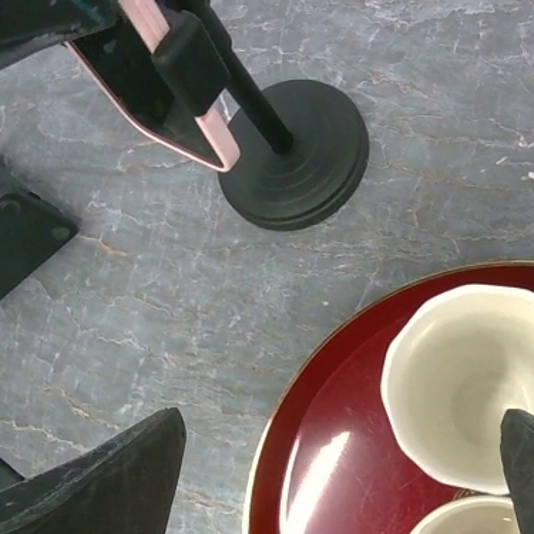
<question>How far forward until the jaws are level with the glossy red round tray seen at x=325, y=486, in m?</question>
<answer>It's 0.075 meters.</answer>
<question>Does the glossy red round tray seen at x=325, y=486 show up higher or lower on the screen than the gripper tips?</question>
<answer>The glossy red round tray seen at x=325, y=486 is lower in the photo.</answer>
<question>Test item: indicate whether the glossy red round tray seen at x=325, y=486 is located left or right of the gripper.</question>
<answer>My answer: left.</answer>
